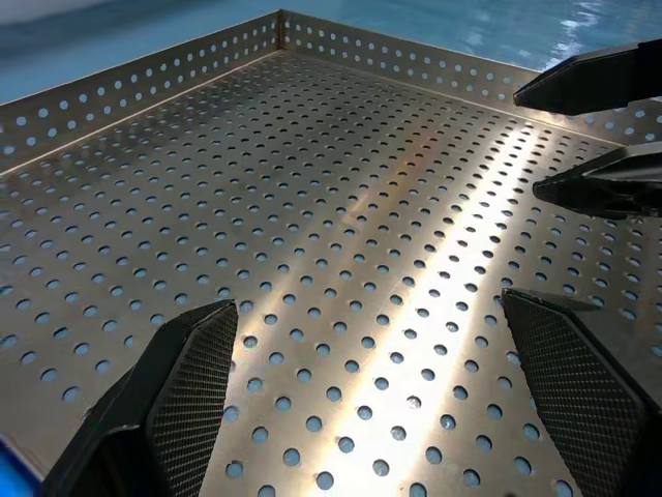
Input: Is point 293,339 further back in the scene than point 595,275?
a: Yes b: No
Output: b
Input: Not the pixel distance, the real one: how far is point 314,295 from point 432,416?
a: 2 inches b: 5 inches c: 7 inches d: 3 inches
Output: d
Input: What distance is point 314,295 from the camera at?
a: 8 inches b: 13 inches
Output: a
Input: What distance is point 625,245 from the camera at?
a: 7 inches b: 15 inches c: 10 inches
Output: c
